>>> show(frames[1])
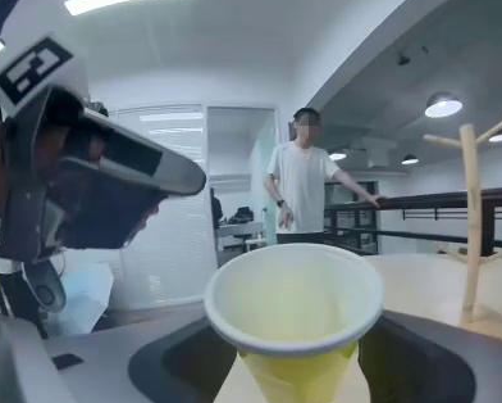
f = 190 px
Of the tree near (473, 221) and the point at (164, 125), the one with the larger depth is the point at (164, 125).
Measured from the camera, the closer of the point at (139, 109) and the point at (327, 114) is the point at (139, 109).
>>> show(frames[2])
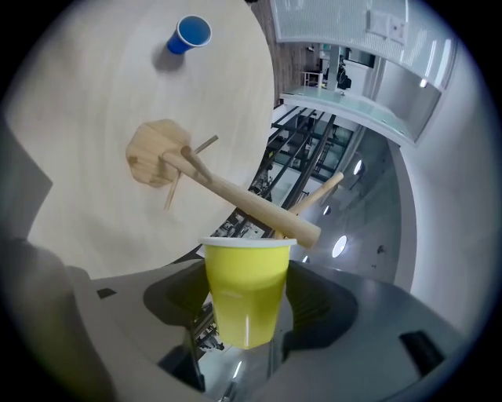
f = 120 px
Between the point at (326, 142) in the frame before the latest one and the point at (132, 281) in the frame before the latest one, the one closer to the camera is the point at (132, 281) in the frame before the latest one.
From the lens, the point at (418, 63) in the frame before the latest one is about 2.2 meters away.
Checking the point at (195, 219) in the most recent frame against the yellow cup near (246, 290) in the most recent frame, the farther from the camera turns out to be the point at (195, 219) in the most recent frame.
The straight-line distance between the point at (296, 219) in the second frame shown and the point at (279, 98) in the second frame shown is 2.4 meters.
